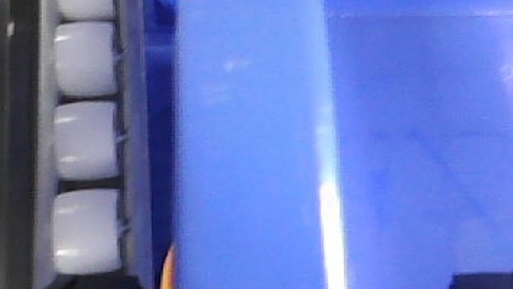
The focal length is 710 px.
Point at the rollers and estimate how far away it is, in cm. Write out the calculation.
Location: (85, 58)
Edge pixels: (83, 22), (87, 97)
Apparent span = √((87 - 83)² + (97 - 22)²) = 75 px
Physical span ≈ 3.2 cm
Distance from the camera = focal length × physical span / apparent span = 710 × 3.2 / 75 = 30.3 cm
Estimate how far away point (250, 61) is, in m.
0.110
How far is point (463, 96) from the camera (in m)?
0.290
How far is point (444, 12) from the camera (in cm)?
30.1
